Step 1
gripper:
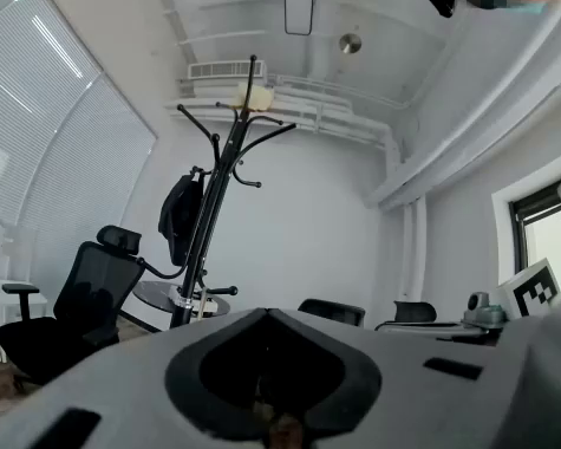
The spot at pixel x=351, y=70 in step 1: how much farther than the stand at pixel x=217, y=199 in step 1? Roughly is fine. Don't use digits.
one hundred eleven centimetres
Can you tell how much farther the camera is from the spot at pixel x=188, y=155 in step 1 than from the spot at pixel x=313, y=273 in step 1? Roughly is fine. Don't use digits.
thirty-eight centimetres
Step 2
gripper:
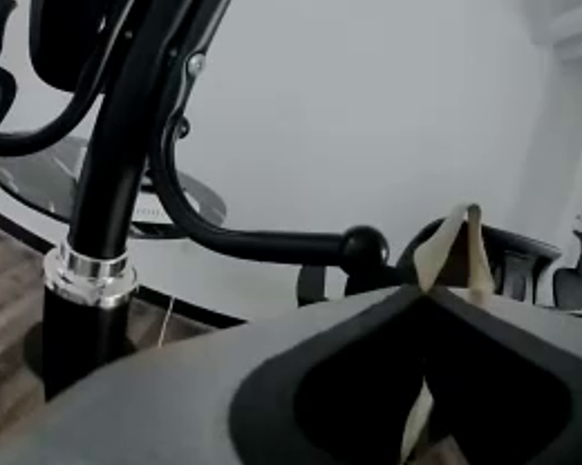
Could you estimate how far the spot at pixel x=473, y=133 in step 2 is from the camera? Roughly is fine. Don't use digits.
one hundred forty-five centimetres
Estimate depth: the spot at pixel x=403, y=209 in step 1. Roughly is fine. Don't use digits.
one hundred eighty-five centimetres
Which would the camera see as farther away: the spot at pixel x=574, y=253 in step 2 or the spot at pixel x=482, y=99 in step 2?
the spot at pixel x=482, y=99 in step 2
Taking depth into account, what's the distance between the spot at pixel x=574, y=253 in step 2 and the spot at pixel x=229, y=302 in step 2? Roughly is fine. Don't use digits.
one hundred fifty-three centimetres
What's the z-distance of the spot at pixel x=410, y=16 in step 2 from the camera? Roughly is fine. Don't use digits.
one hundred thirty-one centimetres
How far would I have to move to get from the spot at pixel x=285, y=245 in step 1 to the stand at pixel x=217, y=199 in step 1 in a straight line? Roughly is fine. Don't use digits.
one hundred forty-four centimetres
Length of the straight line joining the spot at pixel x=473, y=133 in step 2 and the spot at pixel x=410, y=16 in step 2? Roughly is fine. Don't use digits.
sixty-eight centimetres
